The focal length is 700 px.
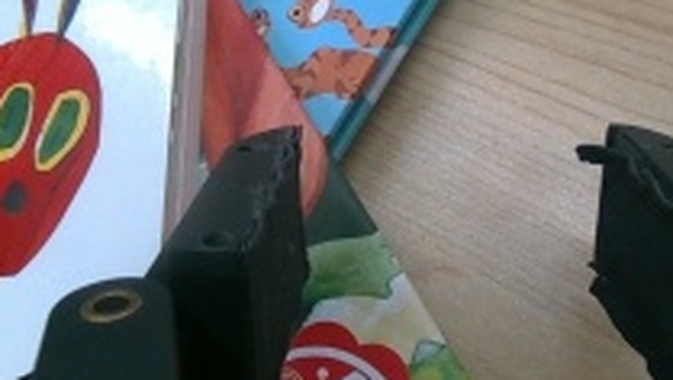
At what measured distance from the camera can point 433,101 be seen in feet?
0.49

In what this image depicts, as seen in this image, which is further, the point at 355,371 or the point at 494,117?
the point at 494,117

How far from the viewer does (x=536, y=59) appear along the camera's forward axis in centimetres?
14.5

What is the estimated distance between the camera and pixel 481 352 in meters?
0.13

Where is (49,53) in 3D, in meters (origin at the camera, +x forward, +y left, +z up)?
(0.130, 0.052, 0.025)

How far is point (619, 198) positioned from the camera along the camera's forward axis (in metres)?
0.09

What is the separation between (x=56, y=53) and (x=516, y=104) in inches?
3.53

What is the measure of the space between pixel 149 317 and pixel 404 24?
87 millimetres

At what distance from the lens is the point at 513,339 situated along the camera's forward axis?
0.429ft

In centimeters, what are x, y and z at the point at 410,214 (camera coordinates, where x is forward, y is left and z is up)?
(14.3, -1.6, -0.5)

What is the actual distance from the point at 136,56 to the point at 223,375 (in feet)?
0.23

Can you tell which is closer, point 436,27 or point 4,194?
point 4,194

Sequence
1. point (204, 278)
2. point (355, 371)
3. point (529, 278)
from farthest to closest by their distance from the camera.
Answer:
point (529, 278) > point (355, 371) > point (204, 278)

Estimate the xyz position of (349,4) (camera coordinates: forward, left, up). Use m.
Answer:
(0.137, -0.003, 0.037)

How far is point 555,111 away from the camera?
14.1 centimetres

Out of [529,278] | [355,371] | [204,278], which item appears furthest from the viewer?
[529,278]

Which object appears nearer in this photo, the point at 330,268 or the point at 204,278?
the point at 204,278

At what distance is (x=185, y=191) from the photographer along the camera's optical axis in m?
0.12

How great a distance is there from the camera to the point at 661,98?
13.5 centimetres

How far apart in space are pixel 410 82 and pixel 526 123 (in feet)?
0.09

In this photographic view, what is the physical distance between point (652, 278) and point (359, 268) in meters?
0.05

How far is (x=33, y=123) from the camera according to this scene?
12.6cm

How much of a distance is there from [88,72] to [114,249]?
0.04 meters
